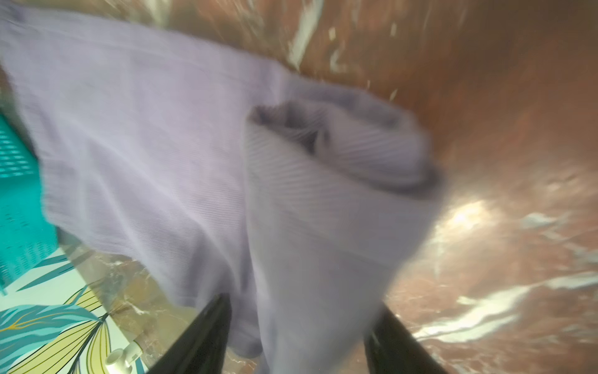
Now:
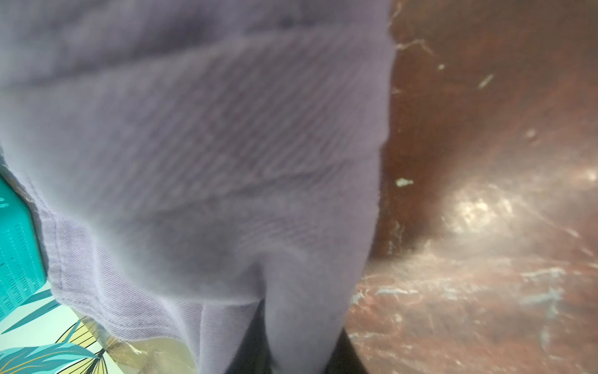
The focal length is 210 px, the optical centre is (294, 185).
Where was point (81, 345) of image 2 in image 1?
[86, 309]
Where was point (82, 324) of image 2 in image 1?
[89, 290]
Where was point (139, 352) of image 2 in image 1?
[142, 312]
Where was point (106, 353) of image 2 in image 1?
[109, 317]
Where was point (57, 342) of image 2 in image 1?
[65, 303]
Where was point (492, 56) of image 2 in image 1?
[397, 77]
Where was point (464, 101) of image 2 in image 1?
[383, 104]
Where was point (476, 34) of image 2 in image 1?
[388, 62]
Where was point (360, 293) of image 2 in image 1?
hidden
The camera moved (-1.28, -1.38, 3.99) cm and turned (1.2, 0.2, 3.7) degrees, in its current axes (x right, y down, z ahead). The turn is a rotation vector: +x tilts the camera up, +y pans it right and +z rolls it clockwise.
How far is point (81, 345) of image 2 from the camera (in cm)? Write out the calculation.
Match in image 1: (86, 309)
Lens distortion: small, but non-square pixels can throw off triangulation
Depth by eye: about 50.6 cm
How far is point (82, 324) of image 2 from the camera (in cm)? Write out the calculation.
Match in image 1: (89, 290)
Lens distortion: small, but non-square pixels can throw off triangulation
Depth by eye: about 51.9 cm
